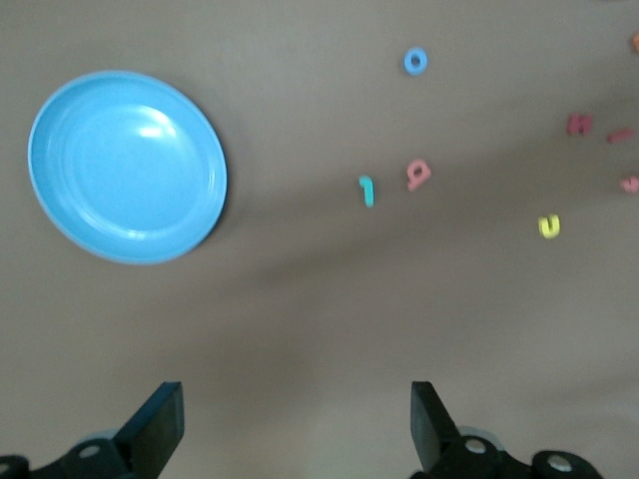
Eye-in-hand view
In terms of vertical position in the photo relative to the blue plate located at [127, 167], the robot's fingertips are further down.
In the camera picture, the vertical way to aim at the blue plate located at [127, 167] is up.
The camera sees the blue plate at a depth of 16.5 in.
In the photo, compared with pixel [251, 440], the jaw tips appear higher.
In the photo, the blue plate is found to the left of the gripper.
